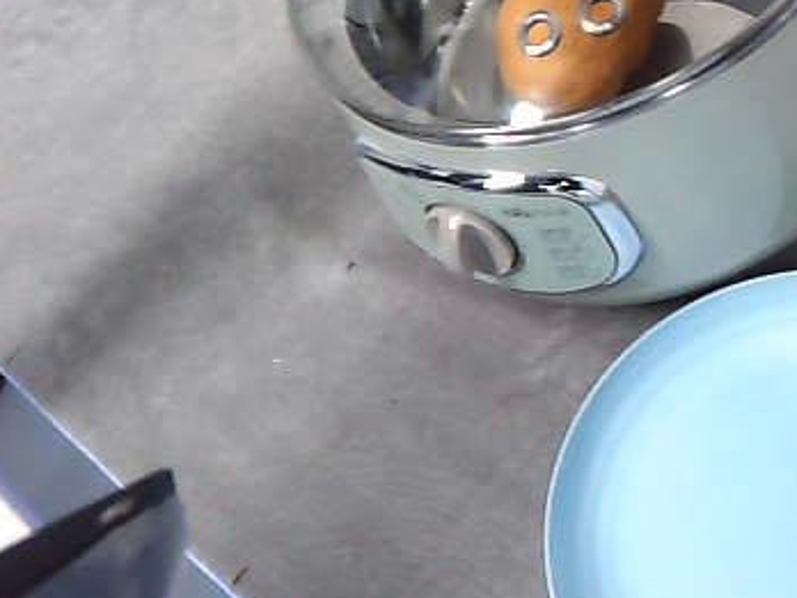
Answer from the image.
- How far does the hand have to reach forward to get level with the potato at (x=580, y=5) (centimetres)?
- 31.7 cm
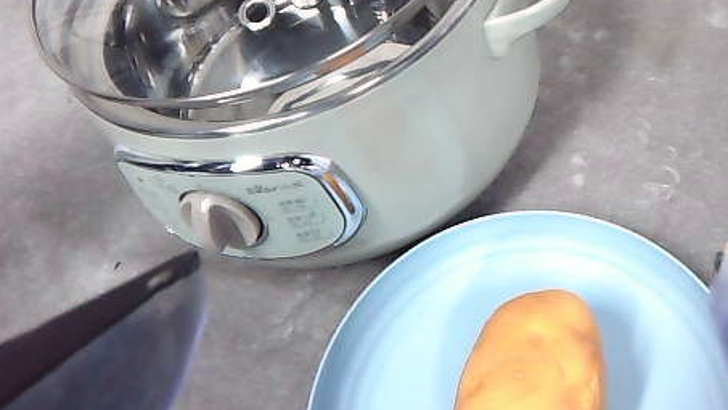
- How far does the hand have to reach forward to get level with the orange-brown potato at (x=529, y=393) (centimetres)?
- 11.3 cm
